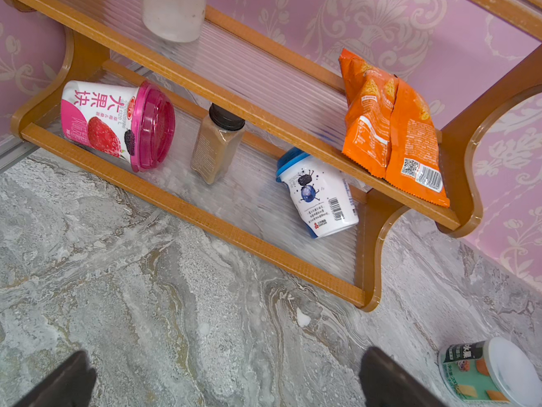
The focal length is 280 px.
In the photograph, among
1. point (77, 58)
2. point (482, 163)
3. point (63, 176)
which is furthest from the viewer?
point (482, 163)

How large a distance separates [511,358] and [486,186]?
275 millimetres

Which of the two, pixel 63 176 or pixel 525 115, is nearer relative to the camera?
pixel 63 176

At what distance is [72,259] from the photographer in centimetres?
26.0

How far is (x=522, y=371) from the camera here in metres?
0.373

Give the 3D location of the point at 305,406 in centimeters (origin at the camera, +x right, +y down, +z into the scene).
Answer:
(3.4, 20.2, 30.4)

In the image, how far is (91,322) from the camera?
243mm

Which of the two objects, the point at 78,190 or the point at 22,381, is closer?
the point at 22,381

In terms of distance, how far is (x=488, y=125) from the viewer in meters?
0.339

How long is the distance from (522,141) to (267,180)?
1.269 ft

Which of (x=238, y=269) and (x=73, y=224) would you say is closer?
(x=73, y=224)

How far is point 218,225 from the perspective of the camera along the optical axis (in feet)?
1.124

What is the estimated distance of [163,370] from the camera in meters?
0.255

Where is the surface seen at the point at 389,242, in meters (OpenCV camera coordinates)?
(0.191, 0.061, 0.498)

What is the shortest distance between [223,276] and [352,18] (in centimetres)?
41.0

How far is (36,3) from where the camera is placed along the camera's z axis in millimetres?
220

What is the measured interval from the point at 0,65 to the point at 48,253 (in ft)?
0.700

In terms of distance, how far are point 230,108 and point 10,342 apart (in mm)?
276

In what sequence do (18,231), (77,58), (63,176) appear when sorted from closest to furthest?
(18,231), (63,176), (77,58)

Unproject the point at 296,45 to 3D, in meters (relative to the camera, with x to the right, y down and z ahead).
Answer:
(0.040, -0.258, 0.498)

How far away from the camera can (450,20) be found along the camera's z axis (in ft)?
1.382

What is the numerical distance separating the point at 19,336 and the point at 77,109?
219 mm

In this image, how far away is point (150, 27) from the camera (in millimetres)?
265
